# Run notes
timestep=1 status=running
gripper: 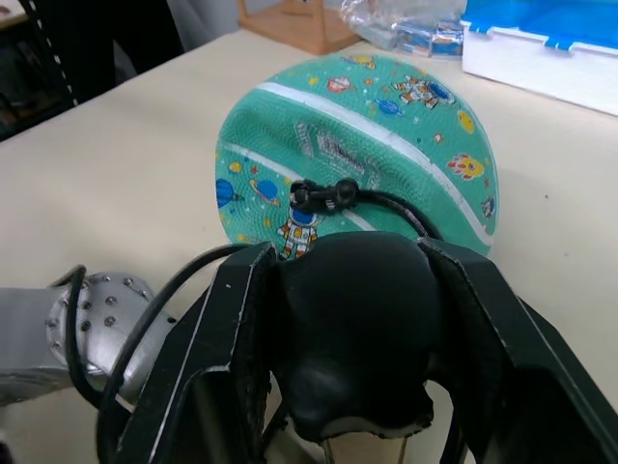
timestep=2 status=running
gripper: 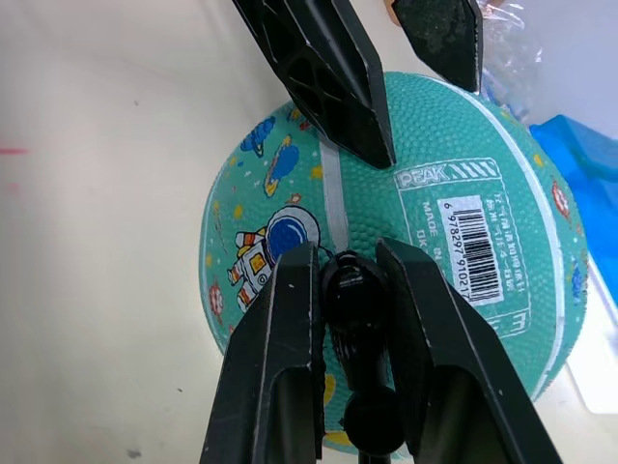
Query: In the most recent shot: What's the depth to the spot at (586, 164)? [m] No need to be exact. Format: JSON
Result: {"result_m": 0.41}
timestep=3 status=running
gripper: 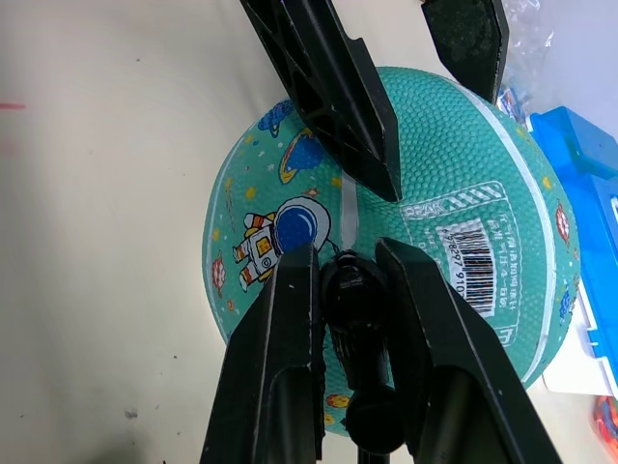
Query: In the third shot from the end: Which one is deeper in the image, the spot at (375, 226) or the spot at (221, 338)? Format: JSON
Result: {"result": "spot at (375, 226)"}
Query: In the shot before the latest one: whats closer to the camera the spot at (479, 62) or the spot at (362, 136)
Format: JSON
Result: {"result": "spot at (362, 136)"}
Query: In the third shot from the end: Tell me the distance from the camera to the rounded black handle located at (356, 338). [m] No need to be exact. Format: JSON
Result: {"result_m": 0.07}
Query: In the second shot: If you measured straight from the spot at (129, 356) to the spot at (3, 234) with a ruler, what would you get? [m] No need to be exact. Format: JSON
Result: {"result_m": 0.08}
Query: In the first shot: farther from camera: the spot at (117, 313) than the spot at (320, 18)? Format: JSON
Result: {"result": false}
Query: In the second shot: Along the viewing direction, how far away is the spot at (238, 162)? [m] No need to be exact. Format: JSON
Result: {"result_m": 0.14}
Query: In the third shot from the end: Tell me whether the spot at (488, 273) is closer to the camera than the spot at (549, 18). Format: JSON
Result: {"result": true}
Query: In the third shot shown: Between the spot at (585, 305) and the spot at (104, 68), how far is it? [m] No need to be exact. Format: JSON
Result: {"result_m": 0.46}
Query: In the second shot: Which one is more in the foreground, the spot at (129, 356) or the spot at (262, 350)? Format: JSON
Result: {"result": "spot at (262, 350)"}
